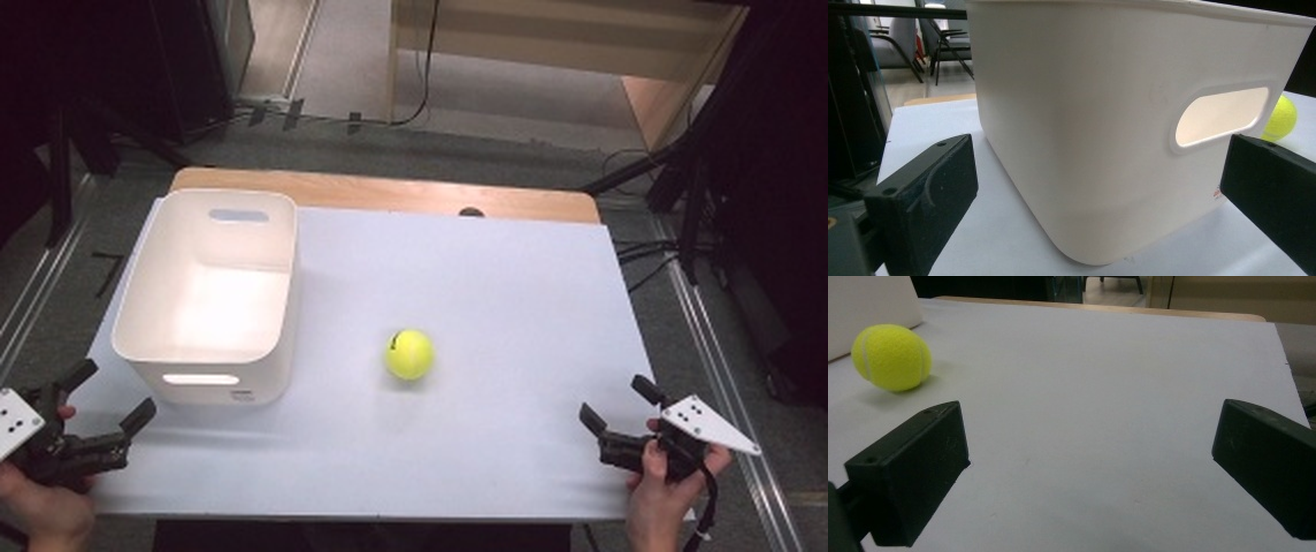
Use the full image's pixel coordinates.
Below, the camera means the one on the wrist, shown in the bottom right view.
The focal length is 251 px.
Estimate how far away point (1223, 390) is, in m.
0.22
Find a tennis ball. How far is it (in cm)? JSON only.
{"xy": [890, 357], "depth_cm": 23.2}
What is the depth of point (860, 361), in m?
0.23
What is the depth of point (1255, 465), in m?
0.07
